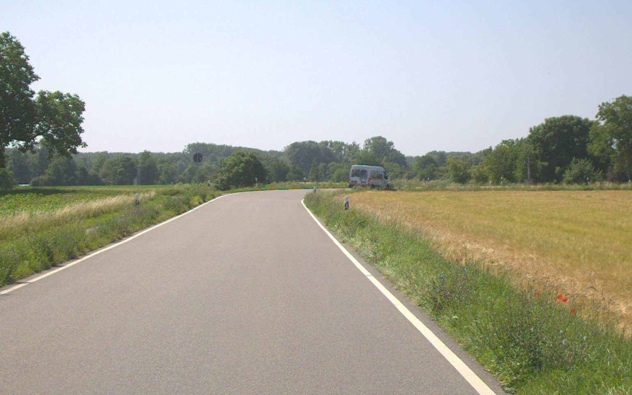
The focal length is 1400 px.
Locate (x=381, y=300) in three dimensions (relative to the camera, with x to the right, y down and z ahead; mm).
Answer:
(860, 1355, 18502)

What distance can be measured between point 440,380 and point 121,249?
2077 centimetres

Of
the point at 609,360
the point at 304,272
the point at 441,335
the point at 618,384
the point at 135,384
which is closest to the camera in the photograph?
the point at 618,384

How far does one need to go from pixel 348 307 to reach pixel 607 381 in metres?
8.27

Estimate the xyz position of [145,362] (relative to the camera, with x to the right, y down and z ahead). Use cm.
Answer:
(-143, 137, 1171)

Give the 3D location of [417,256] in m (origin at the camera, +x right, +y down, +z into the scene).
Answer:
(1.70, 0.98, 23.63)

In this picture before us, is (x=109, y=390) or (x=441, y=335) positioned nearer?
(x=109, y=390)

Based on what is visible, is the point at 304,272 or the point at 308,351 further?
the point at 304,272

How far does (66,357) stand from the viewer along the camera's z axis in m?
12.1

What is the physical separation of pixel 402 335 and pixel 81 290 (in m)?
7.26

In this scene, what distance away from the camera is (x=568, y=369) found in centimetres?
964

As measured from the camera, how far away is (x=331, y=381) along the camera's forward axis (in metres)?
10.8

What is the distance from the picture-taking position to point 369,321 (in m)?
15.4

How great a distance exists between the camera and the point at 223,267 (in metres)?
24.5

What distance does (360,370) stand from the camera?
11293 millimetres

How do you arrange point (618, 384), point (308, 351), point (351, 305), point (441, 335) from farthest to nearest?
point (351, 305)
point (441, 335)
point (308, 351)
point (618, 384)

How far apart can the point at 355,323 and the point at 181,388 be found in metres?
5.03

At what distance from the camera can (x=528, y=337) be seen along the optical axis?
10.6m

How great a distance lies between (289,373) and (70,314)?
18.5 feet

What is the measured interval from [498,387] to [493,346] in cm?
161

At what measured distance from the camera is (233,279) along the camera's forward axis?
70.1 feet

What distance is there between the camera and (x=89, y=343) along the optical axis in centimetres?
1320
